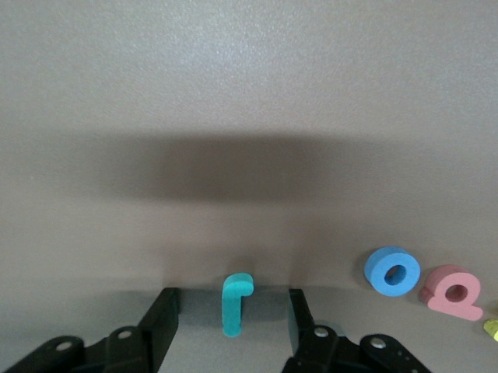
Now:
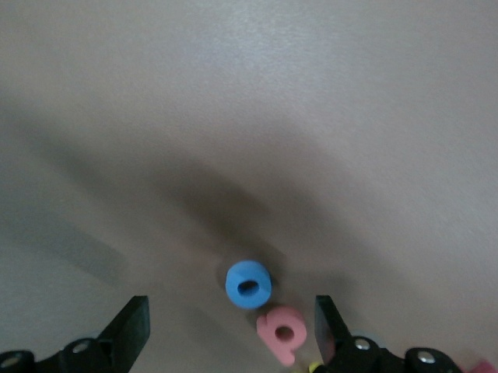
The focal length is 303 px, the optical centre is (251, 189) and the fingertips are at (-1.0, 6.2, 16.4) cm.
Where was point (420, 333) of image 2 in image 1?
out of view
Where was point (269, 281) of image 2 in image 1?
[411, 256]
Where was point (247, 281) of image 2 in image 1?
[390, 269]
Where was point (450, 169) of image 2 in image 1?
out of view
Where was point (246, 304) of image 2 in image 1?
[402, 289]
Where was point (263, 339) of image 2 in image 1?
[438, 309]
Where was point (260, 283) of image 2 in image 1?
[402, 263]
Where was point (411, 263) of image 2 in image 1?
out of view
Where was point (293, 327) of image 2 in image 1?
[461, 282]
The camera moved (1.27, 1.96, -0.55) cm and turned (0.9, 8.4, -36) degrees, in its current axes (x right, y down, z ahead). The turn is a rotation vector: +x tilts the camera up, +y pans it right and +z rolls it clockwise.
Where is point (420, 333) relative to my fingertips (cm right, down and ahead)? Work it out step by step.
Same point in image 1: out of view, so can't triangulate
Estimated depth ≈ 17.6 cm
Right of the camera ≈ 10.0 cm
Down from the camera ≈ 8.5 cm
Offset = (right, down, depth) − fingertips = (10.0, 8.5, 17.6) − (-1.0, 6.2, 16.4) = (11.0, 2.3, 1.2) cm
Between the fingers? no
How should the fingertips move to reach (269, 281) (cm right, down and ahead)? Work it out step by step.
Same point in image 1: (411, 256)
Lens distortion: small
Without the rotation = (411, 256) rotated by (-0.9, -8.4, 36) degrees = (295, 322)
Shift in y = 322 − 281 = 41 px
Pixels from centre = 322 − 189 = 133 px
Depth = (focal length × move down − pixels from centre × move ahead) ÷ shift = (303 × 1.96 − 133 × (-0.55)) ÷ 41 = (593.88 − (-73.15)) ÷ 41 = 667.03 ÷ 41 = 16.3 cm
Right of the camera = (x − centre x) × depth ÷ focal length = (269 − 251) × 16.3 ÷ 303 = 1.0 cm
Down from the camera = (y − centre y) × depth ÷ focal length = (281 − 189) × 16.3 ÷ 303 = 4.9 cm
Offset = (right, down, depth) − fingertips = (1.0, 4.9, 16.3) − (-1.0, 6.2, 16.4) = (2.0, -1.3, -0.1) cm
Between the fingers? maybe
